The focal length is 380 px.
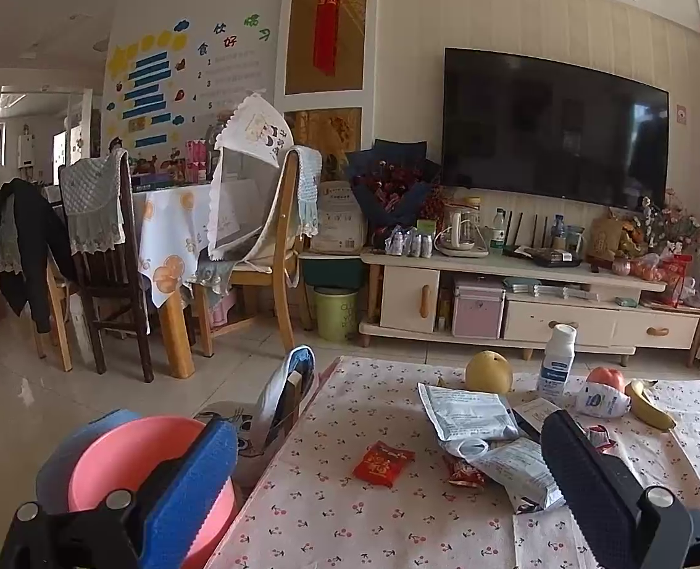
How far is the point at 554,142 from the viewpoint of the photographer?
1514 mm

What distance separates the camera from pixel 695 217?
137.4cm

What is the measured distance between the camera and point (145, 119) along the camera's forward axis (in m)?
2.071

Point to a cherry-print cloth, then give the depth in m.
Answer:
(424, 551), 0.305 m

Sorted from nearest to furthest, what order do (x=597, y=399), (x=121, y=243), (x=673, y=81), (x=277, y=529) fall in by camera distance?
(x=277, y=529) < (x=597, y=399) < (x=121, y=243) < (x=673, y=81)

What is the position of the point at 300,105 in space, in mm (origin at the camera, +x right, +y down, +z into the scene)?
(-272, -923, 1799)

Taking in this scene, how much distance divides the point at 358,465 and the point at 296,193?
3.845 ft

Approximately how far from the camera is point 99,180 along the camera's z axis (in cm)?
111.3

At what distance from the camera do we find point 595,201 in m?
1.539

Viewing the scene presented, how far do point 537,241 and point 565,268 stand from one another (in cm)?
26.1

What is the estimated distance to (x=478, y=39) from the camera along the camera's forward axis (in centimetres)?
151.3

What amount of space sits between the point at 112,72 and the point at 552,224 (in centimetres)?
304.3

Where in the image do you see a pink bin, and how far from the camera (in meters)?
(118,459), 0.398 meters

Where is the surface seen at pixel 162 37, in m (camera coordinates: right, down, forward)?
(-1.278, -1.644, 1.889)

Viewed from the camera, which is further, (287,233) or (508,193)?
(508,193)

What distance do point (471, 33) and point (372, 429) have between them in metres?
1.854

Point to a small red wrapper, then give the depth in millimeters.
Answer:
(384, 463), 418 millimeters

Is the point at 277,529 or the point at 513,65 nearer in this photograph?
the point at 277,529

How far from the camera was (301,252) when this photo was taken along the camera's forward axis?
1.808 m

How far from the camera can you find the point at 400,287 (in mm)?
1621
